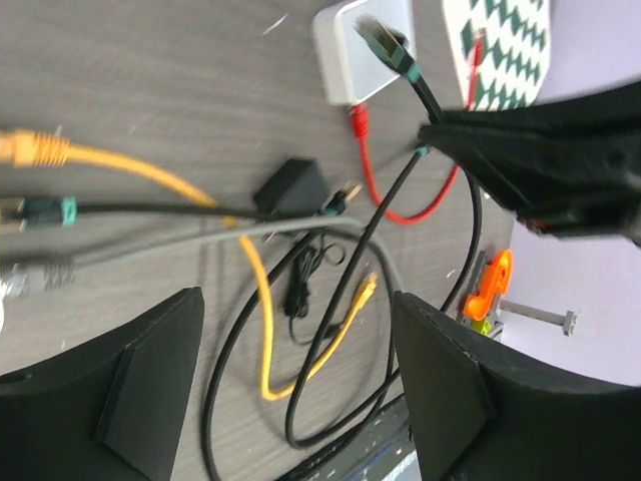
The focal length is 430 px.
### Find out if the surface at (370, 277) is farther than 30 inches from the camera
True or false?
False

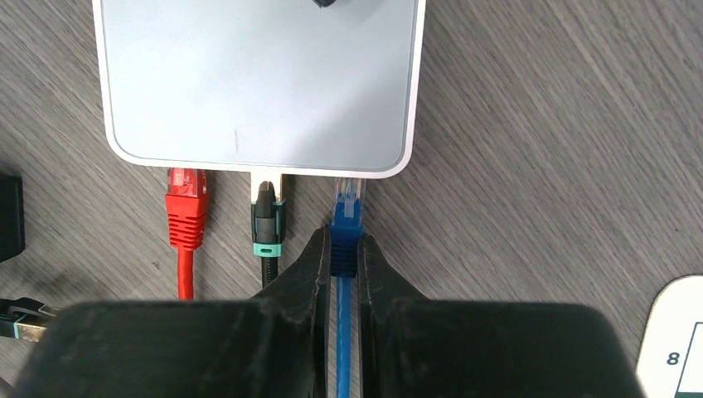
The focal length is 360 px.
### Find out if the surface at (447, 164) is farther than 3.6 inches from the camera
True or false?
True

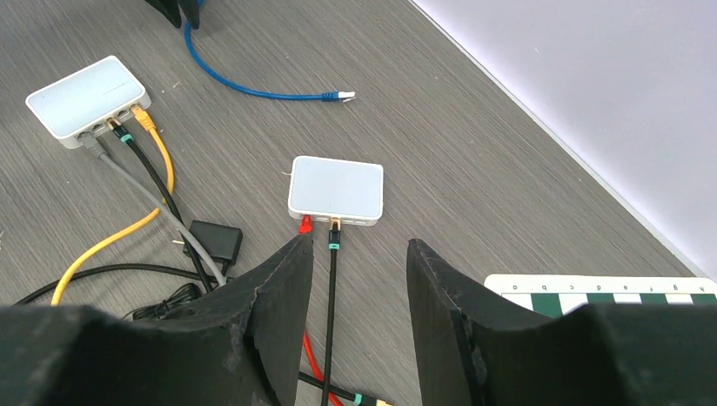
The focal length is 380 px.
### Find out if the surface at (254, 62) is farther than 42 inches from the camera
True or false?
False

